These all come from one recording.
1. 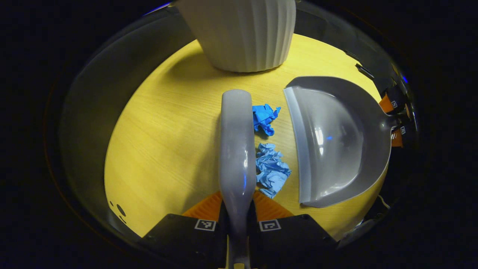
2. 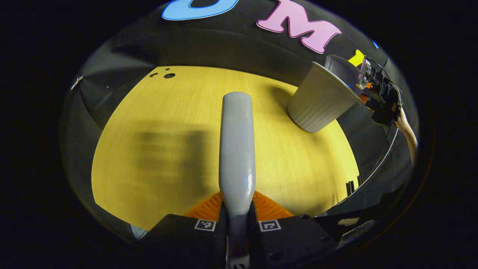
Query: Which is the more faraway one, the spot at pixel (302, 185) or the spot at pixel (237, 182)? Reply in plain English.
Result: Farther: the spot at pixel (302, 185)
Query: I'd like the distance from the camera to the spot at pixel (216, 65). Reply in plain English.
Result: About 50.0 centimeters from the camera.
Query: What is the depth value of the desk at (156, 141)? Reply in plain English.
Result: About 24.4 centimeters from the camera.
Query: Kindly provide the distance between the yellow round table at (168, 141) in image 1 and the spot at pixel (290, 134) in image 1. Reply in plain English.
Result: Around 20.6 centimeters.
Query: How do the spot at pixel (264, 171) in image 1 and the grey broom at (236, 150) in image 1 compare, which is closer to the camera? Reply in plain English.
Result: The grey broom at (236, 150) in image 1, I think.
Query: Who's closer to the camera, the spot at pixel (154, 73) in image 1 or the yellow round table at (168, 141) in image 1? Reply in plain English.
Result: I'd say the yellow round table at (168, 141) in image 1.
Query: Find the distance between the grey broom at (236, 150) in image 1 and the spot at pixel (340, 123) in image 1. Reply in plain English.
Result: I get 21.0 centimeters.
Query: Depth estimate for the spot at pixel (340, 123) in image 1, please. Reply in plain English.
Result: It's about 16.4 centimeters away.
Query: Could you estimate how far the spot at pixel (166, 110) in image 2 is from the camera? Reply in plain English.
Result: Looks like 30.2 centimeters.
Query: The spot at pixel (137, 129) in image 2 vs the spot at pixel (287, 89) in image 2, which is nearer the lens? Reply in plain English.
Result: The spot at pixel (137, 129) in image 2 is closest.
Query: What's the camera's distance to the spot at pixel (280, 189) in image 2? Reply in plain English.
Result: The spot at pixel (280, 189) in image 2 sits about 25.6 centimeters away.
